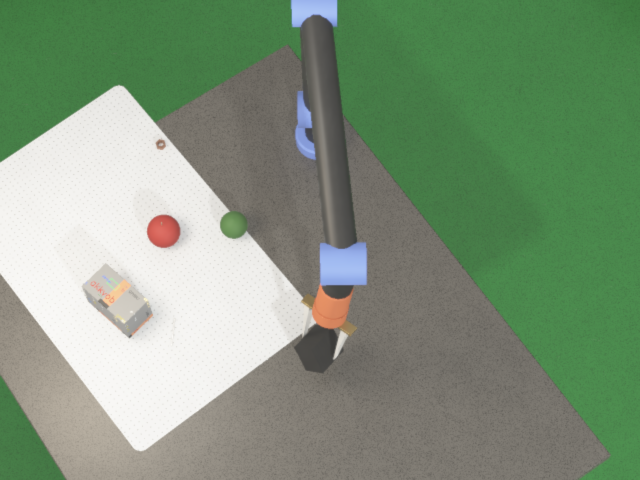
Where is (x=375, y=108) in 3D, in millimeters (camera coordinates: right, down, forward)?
(153, -363, 4174)

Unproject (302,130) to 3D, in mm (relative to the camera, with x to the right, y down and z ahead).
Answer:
(-36, -228, 3148)

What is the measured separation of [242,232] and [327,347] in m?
0.32

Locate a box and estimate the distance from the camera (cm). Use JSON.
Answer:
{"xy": [117, 300], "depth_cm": 294.8}

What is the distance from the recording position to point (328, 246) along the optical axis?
8.748 ft

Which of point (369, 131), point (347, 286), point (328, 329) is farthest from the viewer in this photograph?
point (369, 131)

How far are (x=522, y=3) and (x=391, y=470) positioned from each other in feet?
6.09

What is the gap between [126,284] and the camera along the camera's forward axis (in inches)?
116.59

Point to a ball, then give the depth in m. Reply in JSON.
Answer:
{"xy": [233, 224], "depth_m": 3.040}

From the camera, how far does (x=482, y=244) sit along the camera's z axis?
400.1cm

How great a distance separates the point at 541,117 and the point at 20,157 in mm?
1587

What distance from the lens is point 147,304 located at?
2957 mm

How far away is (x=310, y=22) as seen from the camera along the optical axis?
106.76 inches

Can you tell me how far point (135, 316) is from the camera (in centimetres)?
294.9

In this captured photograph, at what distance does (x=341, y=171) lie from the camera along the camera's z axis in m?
2.68

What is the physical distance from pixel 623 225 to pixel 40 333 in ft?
5.60

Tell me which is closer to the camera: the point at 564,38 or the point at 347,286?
the point at 347,286

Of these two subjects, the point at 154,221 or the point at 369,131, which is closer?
the point at 154,221

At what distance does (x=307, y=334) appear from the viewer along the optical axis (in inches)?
114.68
